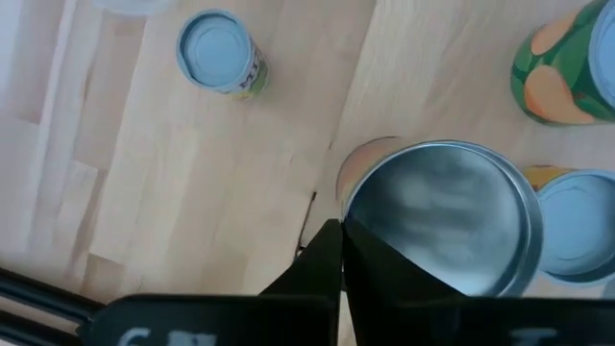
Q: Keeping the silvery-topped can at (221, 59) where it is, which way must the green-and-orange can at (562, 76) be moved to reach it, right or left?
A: left
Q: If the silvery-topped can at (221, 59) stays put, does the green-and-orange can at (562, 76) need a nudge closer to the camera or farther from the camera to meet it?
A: farther
